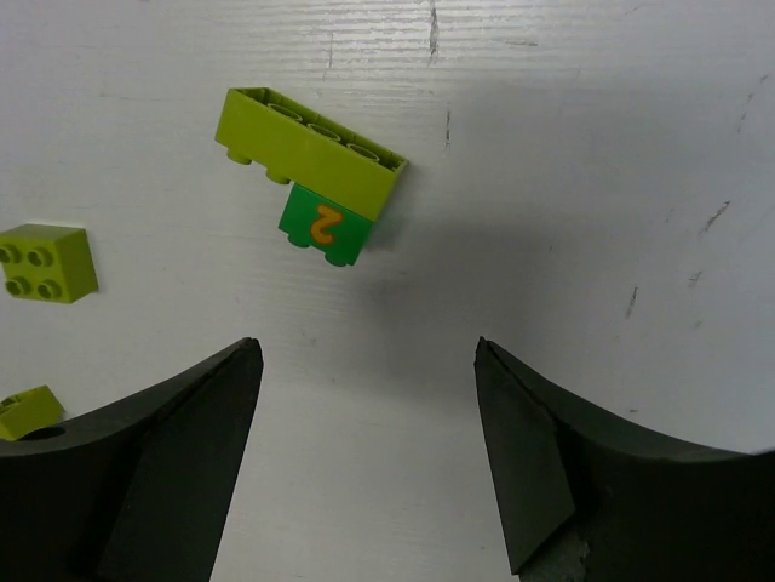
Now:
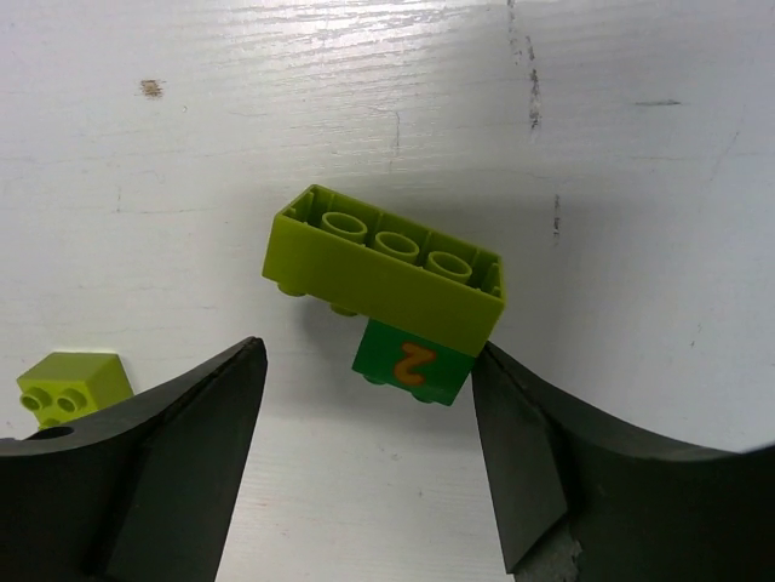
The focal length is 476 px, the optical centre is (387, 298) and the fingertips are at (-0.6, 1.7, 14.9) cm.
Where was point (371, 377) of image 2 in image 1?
[293, 238]
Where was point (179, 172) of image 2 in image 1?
[157, 66]
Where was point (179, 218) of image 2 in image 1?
[152, 106]
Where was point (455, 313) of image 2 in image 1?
[357, 180]
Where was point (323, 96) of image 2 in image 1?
[277, 13]
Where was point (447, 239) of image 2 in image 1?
[364, 140]
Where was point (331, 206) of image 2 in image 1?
[278, 102]
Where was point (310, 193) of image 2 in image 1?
[262, 90]
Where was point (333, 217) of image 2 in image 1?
[277, 107]
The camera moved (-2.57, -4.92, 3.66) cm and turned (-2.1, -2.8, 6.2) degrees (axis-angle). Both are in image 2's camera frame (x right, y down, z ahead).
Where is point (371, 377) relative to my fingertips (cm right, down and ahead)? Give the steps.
Match in image 1: (293, 238)
Lens distortion: small
With the camera's turn undone = (293, 238) rotated by (2.1, 2.8, -6.2) degrees = (310, 230)
Disparity in y = 230 - 377 = -147 px
Pixels from centre = 230 - 298 = -68 px
Depth = (focal length * move down - pixels from centre * move ahead) / disparity = (476 * (-4.92) - (-68) * 3.66) / (-147) = (-2341.92 - (-248.88)) / (-147) = -2093.04 / (-147) = 14.2 cm
Right of the camera = (x - centre x) * depth / focal length = (371 - 387) * 14.2 / 476 = -0.5 cm
Down from the camera = (y - centre y) * depth / focal length = (377 - 298) * 14.2 / 476 = 2.4 cm
Offset = (right, down, depth) - fingertips = (-0.5, 2.4, 14.2) - (-0.6, 1.7, 14.9) = (0.1, 0.7, -0.7) cm
Is that point where the fingertips would close? yes
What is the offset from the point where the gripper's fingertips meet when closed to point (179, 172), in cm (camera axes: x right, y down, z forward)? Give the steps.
Match in image 1: (157, 66)
Lens distortion: small
With the camera's turn undone = (157, 66) rotated by (2.1, 2.8, -6.2) degrees = (157, 75)
Disparity in y = 75 - 172 = -97 px
Pixels from centre = 75 - 298 = -223 px
Depth = (focal length * move down - pixels from centre * move ahead) / disparity = (476 * (-4.92) - (-223) * 3.66) / (-97) = (-2341.92 - (-816.18)) / (-97) = -1525.74 / (-97) = 15.7 cm
Right of the camera = (x - centre x) * depth / focal length = (179 - 387) * 15.7 / 476 = -6.9 cm
Down from the camera = (y - centre y) * depth / focal length = (172 - 298) * 15.7 / 476 = -4.2 cm
Offset = (right, down, depth) - fingertips = (-6.9, -4.2, 15.7) - (-0.6, 1.7, 14.9) = (-6.3, -5.9, 0.8) cm
Is that point where the fingertips would close? no
